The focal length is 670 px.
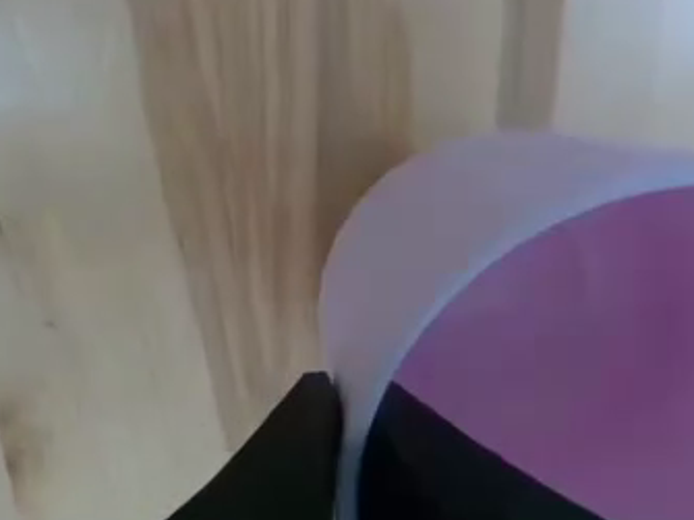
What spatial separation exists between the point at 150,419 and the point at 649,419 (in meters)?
0.123

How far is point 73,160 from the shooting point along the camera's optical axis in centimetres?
15.3

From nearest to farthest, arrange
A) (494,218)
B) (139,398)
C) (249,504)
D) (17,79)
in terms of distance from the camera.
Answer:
(249,504)
(494,218)
(17,79)
(139,398)

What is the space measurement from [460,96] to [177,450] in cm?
12.3

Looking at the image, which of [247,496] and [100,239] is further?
[100,239]

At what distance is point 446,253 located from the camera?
0.296 ft

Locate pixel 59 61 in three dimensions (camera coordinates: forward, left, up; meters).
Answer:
(0.146, 0.065, 0.045)

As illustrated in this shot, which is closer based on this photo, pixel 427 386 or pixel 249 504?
pixel 249 504

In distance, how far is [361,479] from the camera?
8.8cm

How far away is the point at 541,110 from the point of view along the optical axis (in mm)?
190

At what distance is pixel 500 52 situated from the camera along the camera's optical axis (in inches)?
7.09

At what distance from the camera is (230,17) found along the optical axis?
155 millimetres

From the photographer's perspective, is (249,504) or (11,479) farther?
(11,479)

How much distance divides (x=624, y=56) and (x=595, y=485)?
0.379 ft

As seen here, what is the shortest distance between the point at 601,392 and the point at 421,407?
82 millimetres

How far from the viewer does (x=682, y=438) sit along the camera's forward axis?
0.482ft

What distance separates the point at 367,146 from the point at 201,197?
1.76 inches

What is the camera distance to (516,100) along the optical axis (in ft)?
0.611

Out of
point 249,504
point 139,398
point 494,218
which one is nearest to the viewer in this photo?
point 249,504

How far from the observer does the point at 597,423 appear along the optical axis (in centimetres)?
15.5

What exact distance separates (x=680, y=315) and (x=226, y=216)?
10.6cm

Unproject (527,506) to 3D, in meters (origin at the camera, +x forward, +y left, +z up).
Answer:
(0.064, -0.017, -0.023)

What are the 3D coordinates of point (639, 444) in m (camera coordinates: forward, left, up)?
(0.150, -0.062, -0.040)
